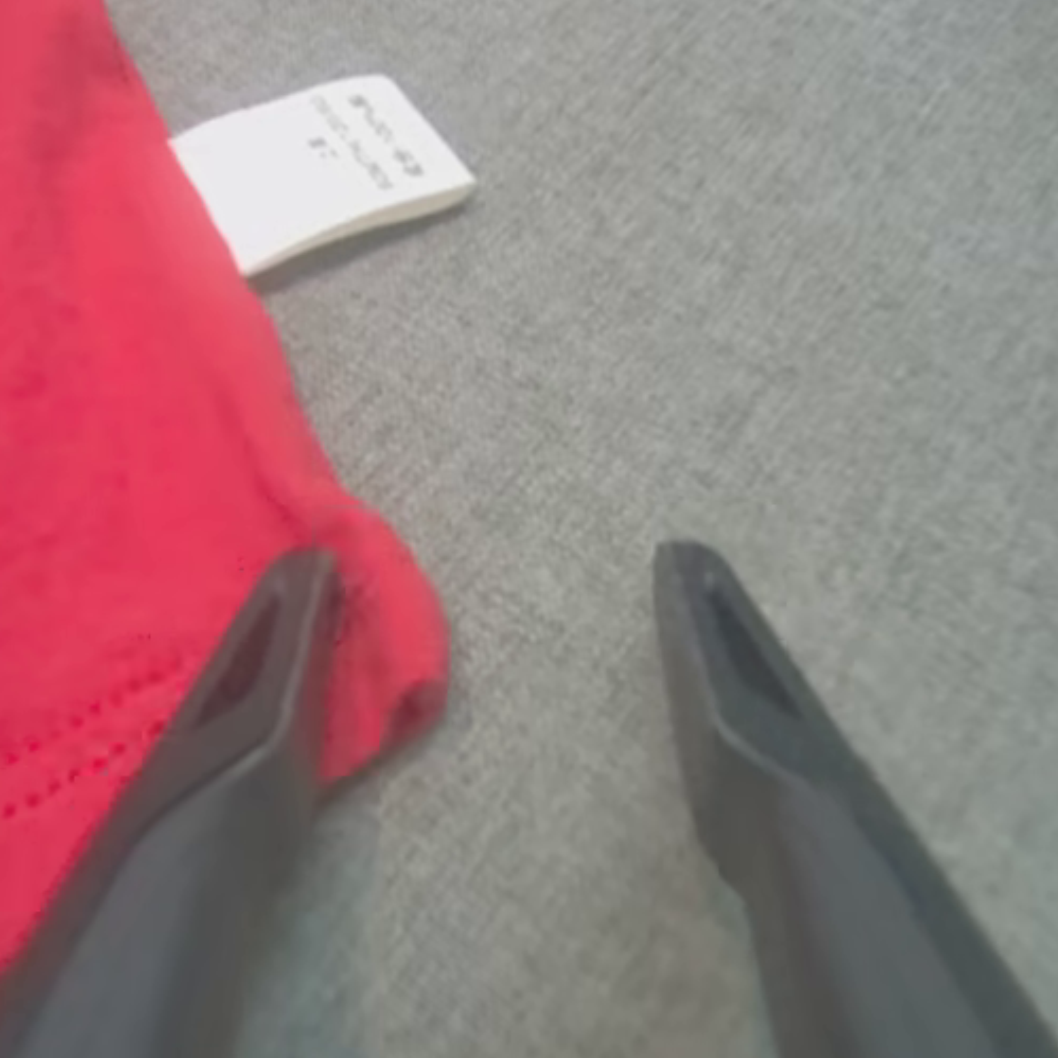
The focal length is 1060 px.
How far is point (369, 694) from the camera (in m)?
0.099
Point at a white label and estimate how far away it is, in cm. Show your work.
Position in the image: (321, 164)
Opposite edges: (205, 205), (430, 129)
Size in pixels = sqrt((430 - 205)^2 + (205 - 129)^2) = 237 px
True size ≈ 3.0 cm
Distance = focal length * true size / size in pixels = 1060 * 3.0 / 237 = 13.4 cm
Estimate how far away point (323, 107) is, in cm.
13.7
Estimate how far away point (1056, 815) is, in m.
0.101
